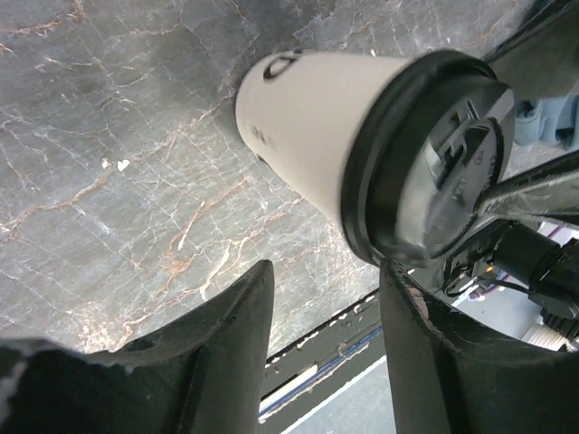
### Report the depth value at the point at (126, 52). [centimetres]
Close to 17.9 cm.

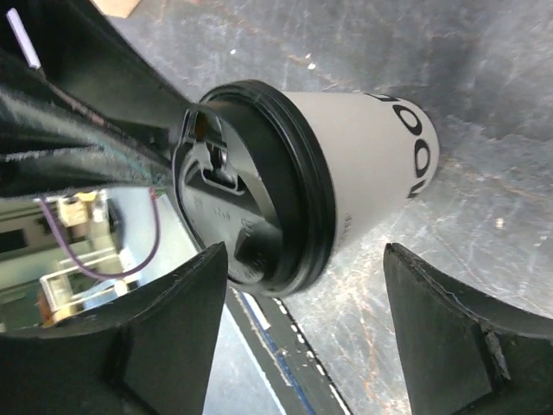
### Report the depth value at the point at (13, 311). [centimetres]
Close to 460.3 cm.

